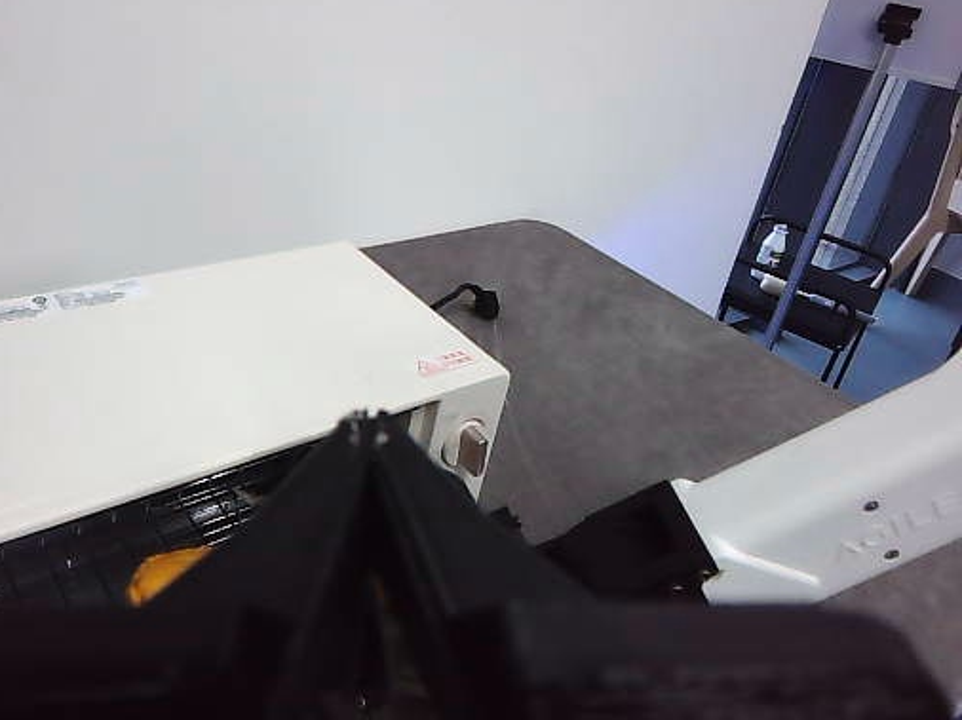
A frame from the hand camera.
Question: Lateral offset direction of the oven at [166, 361] relative to the TCP: left or right?
Answer: Left.

Question: What distance is the oven at [166, 361] from the camera at?
Answer: 0.523 metres.

